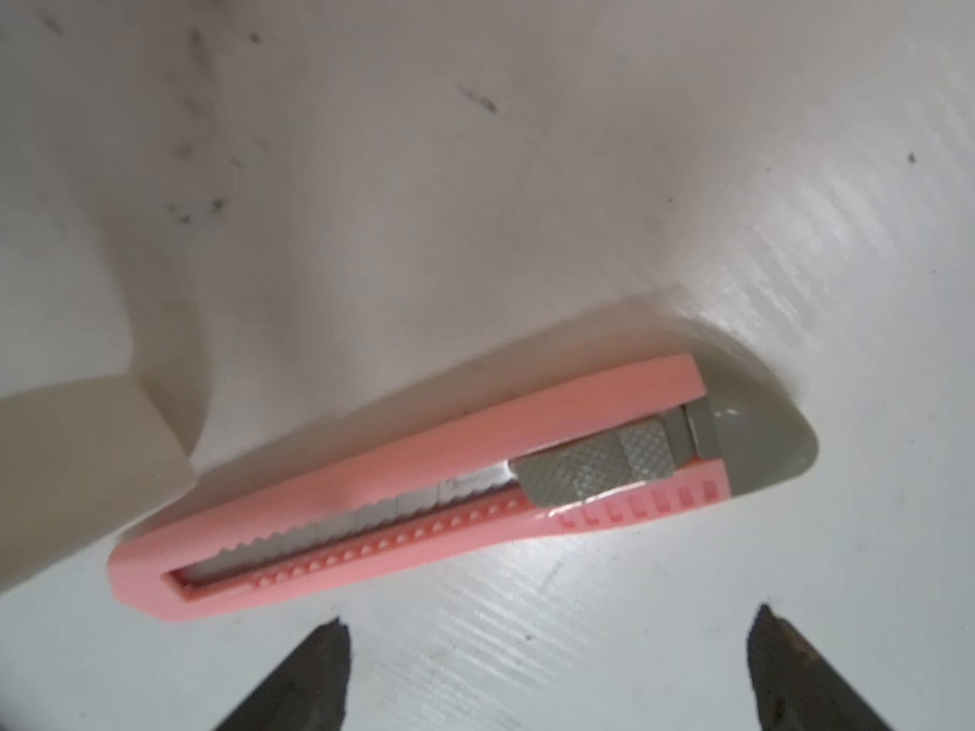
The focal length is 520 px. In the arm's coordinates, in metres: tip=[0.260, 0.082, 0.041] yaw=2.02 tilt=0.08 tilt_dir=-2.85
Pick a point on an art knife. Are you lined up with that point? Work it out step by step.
Art knife: pixel (432, 499)
Going straight down, the gripper lands at: (542, 526)
Error right in the image ≈ -0.024 m
Error up in the image ≈ 0.014 m
Image right, in the arm's axes = (cos(yaw), sin(yaw)) = (cos(2.02), sin(2.02)) = (-0.434, 0.901)
Image up, in the arm's axes = (-sin(yaw), cos(yaw)) = (-0.901, -0.434)
Move = error right * image right + error up * image up = -0.024 * (-0.434, 0.901) + 0.014 * (-0.901, -0.434) = (-0.002, -0.028) m
New position = tip + move = (0.260, 0.082) + (-0.002, -0.028) = (0.258, 0.054) m
Distance to move = sqrt((-0.002)^2 + (-0.028)^2) = 0.028 m
Lined up (within 0.02 m)? 0.028 >= 0.02, so no
